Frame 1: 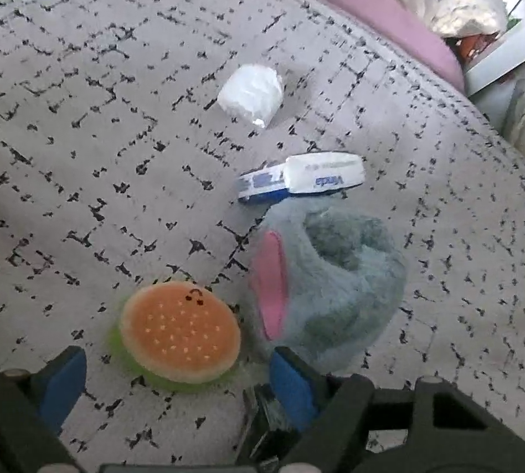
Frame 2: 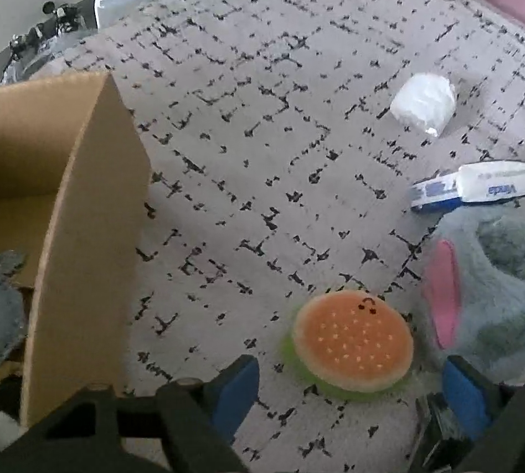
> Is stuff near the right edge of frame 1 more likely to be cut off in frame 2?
yes
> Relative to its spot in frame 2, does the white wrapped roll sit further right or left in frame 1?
left
